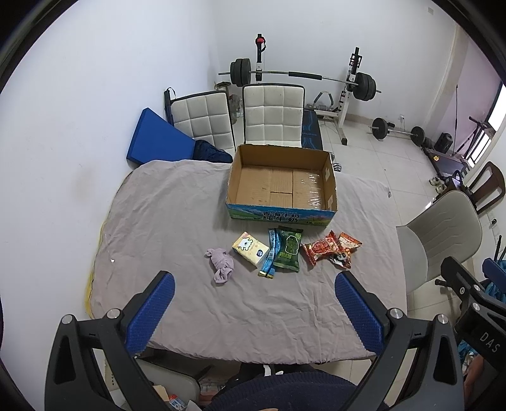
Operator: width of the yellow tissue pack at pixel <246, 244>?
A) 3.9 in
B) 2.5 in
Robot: B) 2.5 in
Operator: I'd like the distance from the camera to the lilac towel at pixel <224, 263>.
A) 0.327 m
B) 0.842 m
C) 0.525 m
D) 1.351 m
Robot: C) 0.525 m
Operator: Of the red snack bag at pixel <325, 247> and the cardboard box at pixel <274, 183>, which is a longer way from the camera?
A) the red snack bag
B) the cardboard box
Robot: B) the cardboard box
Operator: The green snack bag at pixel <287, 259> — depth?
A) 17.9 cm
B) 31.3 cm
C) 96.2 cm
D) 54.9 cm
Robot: D) 54.9 cm
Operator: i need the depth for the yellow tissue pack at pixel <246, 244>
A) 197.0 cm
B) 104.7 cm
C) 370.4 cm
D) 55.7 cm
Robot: D) 55.7 cm
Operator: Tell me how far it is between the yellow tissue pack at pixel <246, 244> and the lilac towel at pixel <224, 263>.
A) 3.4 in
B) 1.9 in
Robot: A) 3.4 in
